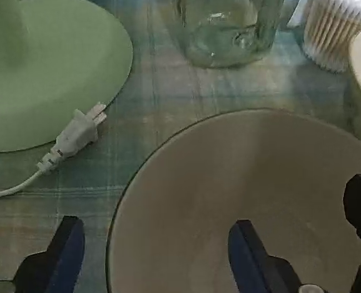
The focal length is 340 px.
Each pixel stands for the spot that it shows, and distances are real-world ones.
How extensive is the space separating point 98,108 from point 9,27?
89 millimetres

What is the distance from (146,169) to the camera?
0.124 metres

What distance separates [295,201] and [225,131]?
0.049m

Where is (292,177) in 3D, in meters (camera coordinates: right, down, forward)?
(0.050, 0.014, 0.146)

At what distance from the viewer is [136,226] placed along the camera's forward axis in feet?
0.380

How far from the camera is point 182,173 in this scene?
0.132 metres

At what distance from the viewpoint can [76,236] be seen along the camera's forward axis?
0.106 m

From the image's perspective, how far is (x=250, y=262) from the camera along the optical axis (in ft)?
0.301

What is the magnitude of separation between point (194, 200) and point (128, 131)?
0.098 metres

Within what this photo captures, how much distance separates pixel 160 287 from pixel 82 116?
11.8 centimetres

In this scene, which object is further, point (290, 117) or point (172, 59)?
point (172, 59)

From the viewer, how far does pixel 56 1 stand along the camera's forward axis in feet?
0.891

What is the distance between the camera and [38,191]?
0.191 metres

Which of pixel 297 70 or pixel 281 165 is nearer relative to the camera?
pixel 281 165

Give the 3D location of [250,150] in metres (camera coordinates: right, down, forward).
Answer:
(0.030, 0.002, 0.142)

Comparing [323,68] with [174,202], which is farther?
[323,68]

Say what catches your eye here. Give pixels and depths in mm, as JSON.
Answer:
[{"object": "grey-green bowl", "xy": [233, 193], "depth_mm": 146}]

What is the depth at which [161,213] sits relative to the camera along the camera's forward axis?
0.125m
